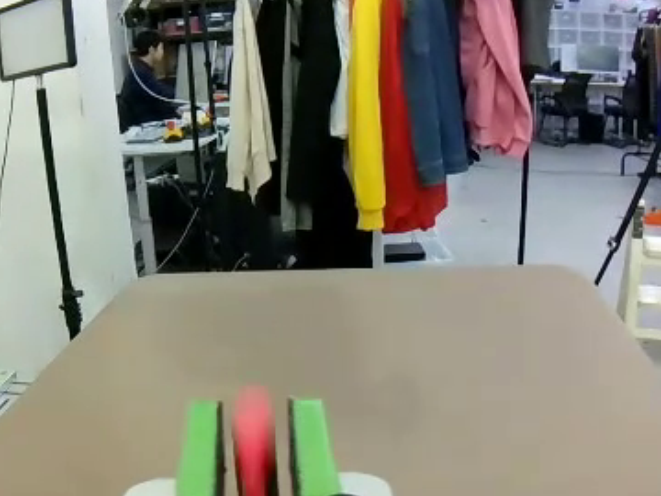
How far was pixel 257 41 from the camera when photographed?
1793 mm

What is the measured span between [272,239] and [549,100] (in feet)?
11.145

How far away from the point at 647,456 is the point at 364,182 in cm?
131.8

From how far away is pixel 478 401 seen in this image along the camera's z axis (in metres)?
0.551

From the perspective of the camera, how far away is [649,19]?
16.544 ft

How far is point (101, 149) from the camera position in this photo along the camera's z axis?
73.75 inches

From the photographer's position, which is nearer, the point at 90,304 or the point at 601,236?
the point at 90,304

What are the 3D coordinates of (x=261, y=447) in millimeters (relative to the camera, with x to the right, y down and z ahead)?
(-14, 42, 135)

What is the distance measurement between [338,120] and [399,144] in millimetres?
172

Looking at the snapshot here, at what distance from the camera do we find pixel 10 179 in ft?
5.074

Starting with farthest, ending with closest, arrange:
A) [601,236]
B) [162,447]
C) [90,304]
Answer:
1. [601,236]
2. [90,304]
3. [162,447]

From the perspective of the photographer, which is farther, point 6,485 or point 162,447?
point 162,447

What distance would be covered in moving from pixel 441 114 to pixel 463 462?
4.538 ft

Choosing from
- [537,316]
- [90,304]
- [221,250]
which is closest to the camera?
[537,316]

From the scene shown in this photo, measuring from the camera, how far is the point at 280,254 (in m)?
3.302

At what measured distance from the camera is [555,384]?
0.568 m

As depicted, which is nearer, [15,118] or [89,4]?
[15,118]

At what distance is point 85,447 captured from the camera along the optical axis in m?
0.499

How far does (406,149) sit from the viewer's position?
1755mm

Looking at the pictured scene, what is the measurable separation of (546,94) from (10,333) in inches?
199.17

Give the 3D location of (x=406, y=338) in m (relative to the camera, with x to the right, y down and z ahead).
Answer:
(0.079, 0.093, 0.678)

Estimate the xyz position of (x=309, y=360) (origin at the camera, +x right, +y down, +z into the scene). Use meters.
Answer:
(-0.019, 0.109, 0.638)

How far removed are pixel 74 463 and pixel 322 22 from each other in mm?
1458
